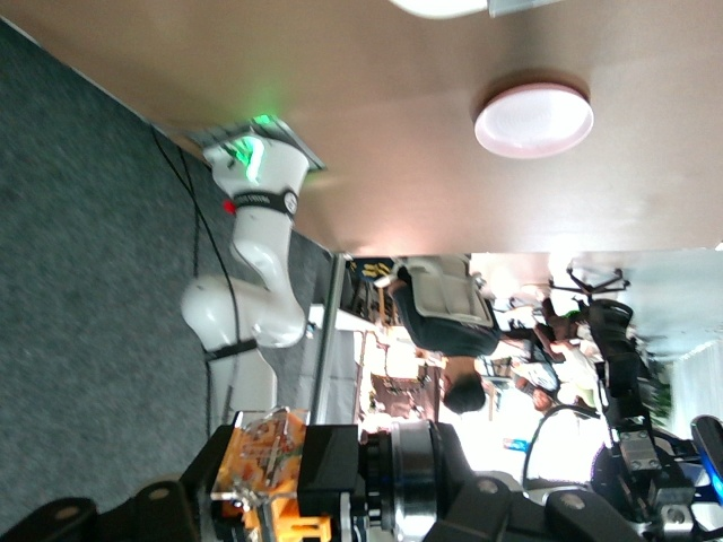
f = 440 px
* **the spot at [672, 171] observed depth:** 33.8 inches
* **the spot at [61, 264] camera range:** 30.5 inches
* **real distance the spot at [672, 171] to the spot at [61, 264]:** 46.1 inches
* **measured distance the spot at [447, 141] to the spot at [72, 425]:** 34.5 inches
* **the spot at [447, 141] depth:** 32.9 inches
* **direct distance the spot at [547, 250]–the spot at [272, 158]:** 35.7 inches
